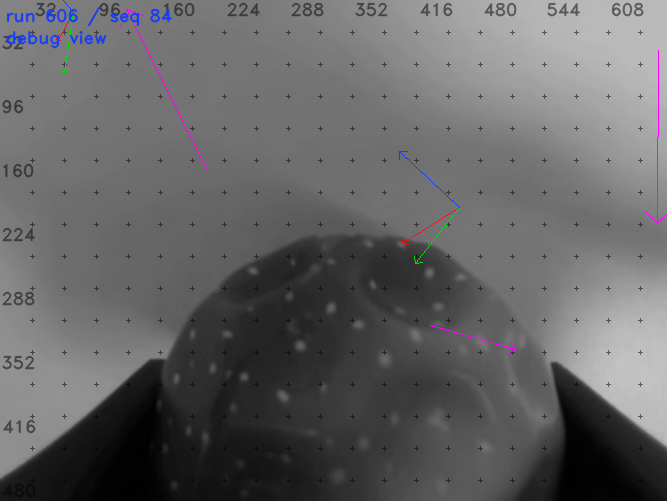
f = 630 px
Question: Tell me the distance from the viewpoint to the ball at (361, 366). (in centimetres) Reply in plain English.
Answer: The ball at (361, 366) has a depth from the camera of 8.0 cm.

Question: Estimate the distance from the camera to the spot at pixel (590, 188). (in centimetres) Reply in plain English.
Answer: The camera depth at the spot at pixel (590, 188) is 11.9 cm.

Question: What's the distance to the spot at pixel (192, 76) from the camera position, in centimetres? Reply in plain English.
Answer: Along the camera's viewing axis, the spot at pixel (192, 76) is 11.9 cm out.

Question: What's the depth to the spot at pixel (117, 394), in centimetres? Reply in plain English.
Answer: Relative to the camera, the spot at pixel (117, 394) sits at a depth of 10.1 cm.

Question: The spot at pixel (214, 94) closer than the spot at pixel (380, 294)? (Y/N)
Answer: N

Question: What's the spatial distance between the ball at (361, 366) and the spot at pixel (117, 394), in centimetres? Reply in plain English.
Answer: Straight-line distance, the ball at (361, 366) to the spot at pixel (117, 394): 4.4 cm.

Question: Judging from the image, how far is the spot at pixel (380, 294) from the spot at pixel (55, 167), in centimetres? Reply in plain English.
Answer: The real-world distance between the spot at pixel (380, 294) and the spot at pixel (55, 167) is approximately 7.4 cm.

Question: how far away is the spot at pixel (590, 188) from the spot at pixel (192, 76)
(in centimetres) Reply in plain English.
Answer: Between the spot at pixel (192, 76) and the spot at pixel (590, 188), the distance is 7.7 cm.

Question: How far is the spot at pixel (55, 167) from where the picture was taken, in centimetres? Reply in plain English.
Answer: The camera is separated from the spot at pixel (55, 167) by 12.4 cm.

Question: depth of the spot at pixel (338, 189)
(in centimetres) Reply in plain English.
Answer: Along the camera's viewing axis, the spot at pixel (338, 189) is 12.2 cm out.

